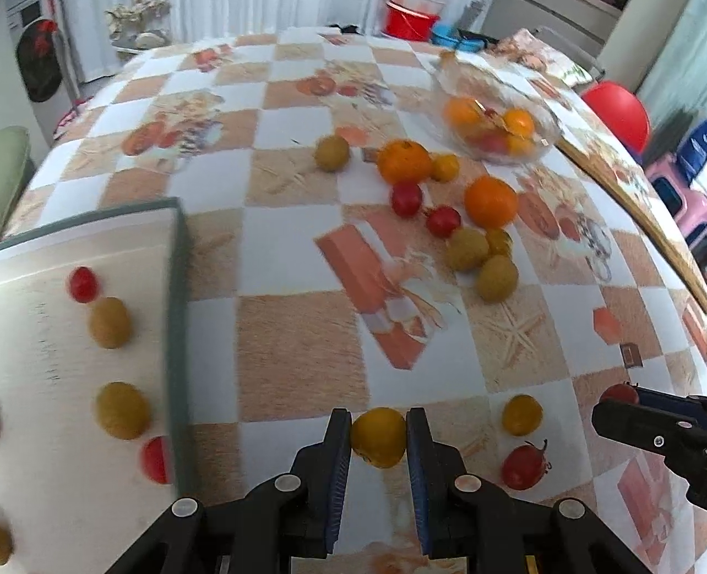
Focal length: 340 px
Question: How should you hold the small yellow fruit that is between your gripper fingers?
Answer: Gently, so it isn't squashed.

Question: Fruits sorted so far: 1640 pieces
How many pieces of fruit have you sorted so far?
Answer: I have sorted 1640 pieces of fruit so far.

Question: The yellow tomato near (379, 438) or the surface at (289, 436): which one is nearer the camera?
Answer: the yellow tomato near (379, 438)

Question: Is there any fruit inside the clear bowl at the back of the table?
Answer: Yes, there is.

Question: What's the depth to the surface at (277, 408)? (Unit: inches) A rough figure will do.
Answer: 6 inches

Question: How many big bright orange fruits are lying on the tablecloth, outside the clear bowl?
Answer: There are two big bright orange fruits on the tablecloth.

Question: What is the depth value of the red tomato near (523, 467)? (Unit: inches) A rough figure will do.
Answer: 5 inches

